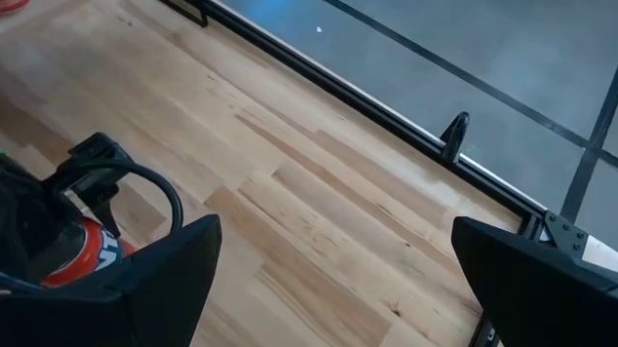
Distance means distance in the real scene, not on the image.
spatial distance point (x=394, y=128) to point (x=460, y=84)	153.3 cm
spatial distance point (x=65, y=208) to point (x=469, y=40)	226.4 cm
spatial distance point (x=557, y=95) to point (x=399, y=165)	192.1 cm
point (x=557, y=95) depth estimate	180.6 cm
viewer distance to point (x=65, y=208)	27.2 cm
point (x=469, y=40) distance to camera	196.3 cm
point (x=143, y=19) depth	58.5 cm
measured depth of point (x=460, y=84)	178.0 cm
